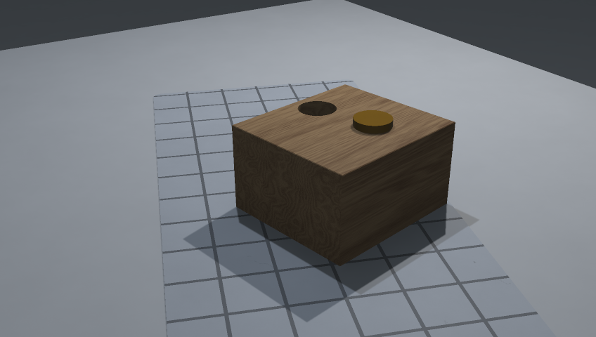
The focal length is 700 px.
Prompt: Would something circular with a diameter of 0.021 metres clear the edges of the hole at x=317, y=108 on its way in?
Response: yes

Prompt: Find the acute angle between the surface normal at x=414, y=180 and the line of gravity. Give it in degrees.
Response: 90

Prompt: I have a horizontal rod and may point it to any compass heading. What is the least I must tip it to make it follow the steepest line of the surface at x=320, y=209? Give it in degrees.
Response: 90

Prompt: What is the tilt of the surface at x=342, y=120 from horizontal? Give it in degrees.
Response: 0

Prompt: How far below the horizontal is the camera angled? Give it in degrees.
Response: 27

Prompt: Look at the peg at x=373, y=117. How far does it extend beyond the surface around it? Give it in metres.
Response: 0.006

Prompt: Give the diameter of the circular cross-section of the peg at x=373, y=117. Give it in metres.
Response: 0.031

